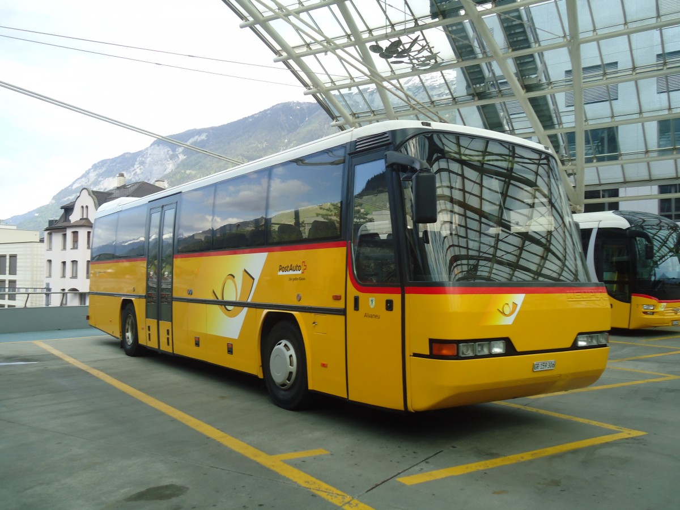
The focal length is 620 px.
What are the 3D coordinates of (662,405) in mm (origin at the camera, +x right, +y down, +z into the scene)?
(3953, 1846, 7648)

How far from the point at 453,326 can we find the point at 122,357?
9.32 metres

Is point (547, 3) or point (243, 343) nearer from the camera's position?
point (243, 343)

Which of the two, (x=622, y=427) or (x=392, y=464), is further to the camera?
(x=622, y=427)

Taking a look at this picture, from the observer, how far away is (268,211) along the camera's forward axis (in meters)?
8.11

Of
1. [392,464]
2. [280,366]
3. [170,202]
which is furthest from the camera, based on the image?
[170,202]

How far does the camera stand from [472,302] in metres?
5.50

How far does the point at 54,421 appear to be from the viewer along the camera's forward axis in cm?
698

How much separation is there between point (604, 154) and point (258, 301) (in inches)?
1009

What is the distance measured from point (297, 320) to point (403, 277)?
6.25ft

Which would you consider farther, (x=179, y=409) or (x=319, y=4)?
(x=319, y=4)

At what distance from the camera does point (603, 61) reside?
23.5 meters

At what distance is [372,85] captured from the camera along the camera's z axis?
2734cm

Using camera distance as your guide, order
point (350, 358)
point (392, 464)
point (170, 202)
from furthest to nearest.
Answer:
point (170, 202) → point (350, 358) → point (392, 464)

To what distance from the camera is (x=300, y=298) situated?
7223mm

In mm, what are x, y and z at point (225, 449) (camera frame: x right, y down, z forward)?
(-1067, 1805, 5797)

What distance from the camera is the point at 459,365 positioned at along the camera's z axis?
538 cm

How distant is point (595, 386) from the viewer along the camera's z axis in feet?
29.7

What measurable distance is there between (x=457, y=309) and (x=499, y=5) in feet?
59.5

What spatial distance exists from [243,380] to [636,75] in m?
20.1

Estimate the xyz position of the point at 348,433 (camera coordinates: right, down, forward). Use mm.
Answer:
(89, 1821, 6348)

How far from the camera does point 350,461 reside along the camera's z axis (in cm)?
537

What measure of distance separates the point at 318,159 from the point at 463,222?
2.24 meters
